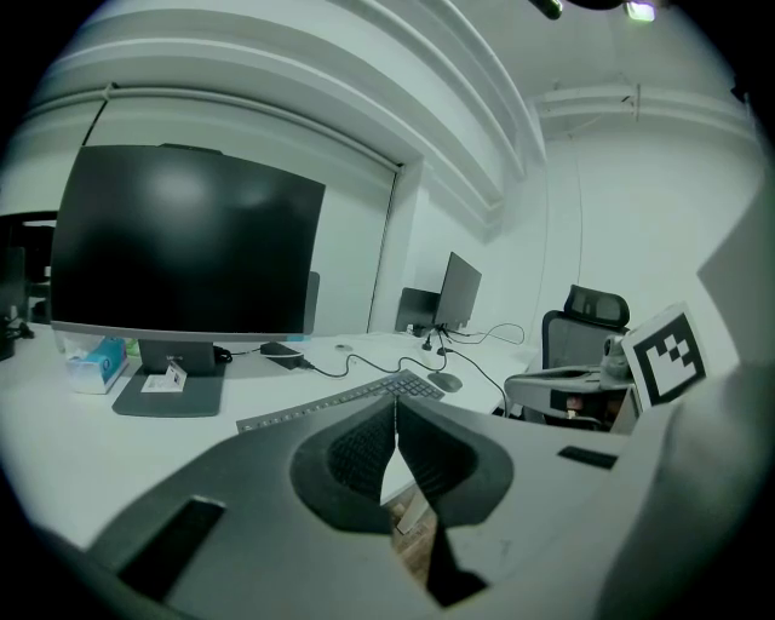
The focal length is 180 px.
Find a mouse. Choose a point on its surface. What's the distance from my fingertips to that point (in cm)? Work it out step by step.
Where the fingertips would meet: pixel (403, 392), depth ~ 11.0 cm
Mouse: pixel (446, 382), depth ~ 47.6 cm
Ahead = object depth - fingertip depth = 47.6 - 11.0 = 36.6 cm
Right of the fingertips ~ 14.5 cm
Down from the fingertips ~ 15.2 cm
Straight-line distance = sqrt(ahead**2 + right**2 + down**2) = sqrt(36.6**2 + 14.5**2 + 15.2**2) = 42.2 cm
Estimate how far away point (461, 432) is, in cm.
6.3
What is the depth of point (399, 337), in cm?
90.2
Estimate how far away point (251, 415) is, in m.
0.241
